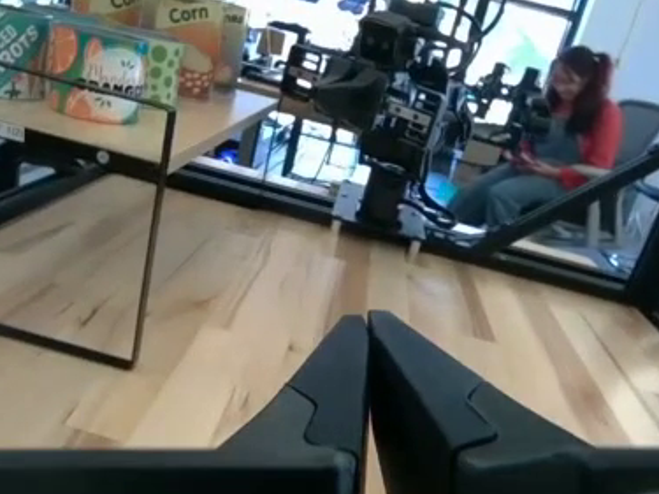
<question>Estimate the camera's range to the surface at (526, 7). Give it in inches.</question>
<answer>141.2 inches.</answer>
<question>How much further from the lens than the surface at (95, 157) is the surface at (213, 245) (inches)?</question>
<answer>11.1 inches.</answer>
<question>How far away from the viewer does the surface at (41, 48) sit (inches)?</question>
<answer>15.5 inches.</answer>
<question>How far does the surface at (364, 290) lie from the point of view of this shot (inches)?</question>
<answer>24.2 inches.</answer>
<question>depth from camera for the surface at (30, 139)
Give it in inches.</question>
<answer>13.5 inches.</answer>
